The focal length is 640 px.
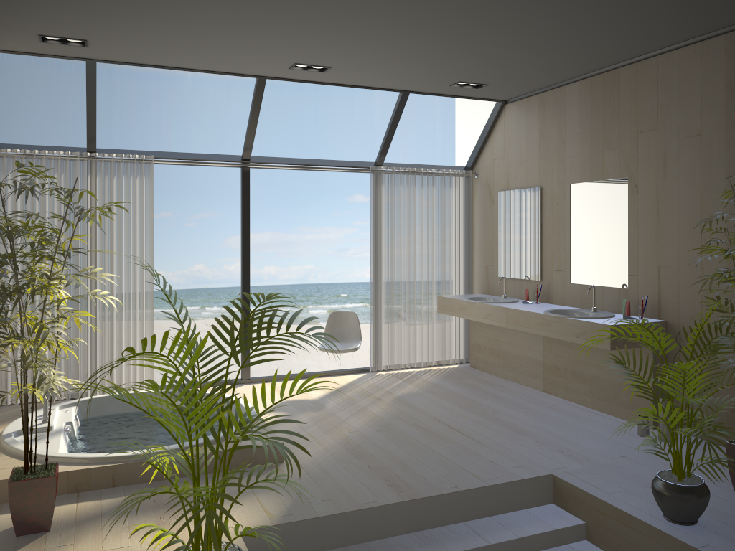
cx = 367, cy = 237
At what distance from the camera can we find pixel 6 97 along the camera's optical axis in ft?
45.0

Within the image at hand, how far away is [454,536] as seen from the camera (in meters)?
3.30

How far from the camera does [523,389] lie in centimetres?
578

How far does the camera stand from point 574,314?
17.0ft

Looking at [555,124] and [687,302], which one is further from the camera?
[555,124]

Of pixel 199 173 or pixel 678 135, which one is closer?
pixel 678 135

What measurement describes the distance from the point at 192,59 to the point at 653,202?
3.65 metres

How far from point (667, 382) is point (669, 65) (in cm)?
258

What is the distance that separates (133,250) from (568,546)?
161 inches

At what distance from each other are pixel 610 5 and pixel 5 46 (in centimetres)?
412

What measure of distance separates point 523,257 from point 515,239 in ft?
0.72

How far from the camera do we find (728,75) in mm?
4151

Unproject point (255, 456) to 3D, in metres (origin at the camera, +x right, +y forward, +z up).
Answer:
(-0.67, 3.83, -1.32)

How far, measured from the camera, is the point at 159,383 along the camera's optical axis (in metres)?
15.5

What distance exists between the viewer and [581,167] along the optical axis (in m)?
5.41

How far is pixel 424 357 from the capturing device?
6645mm

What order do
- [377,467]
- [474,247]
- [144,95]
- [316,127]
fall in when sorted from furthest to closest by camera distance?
[316,127]
[144,95]
[474,247]
[377,467]

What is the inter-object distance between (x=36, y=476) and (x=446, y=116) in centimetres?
1512

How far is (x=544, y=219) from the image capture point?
5853mm

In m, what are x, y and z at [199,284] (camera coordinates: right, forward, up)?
(-4.20, 15.86, -1.18)

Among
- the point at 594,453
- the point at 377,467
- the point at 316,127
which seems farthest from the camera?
the point at 316,127

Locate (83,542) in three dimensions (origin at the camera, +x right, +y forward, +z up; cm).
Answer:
(-129, 289, -139)

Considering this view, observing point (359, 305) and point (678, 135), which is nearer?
point (678, 135)
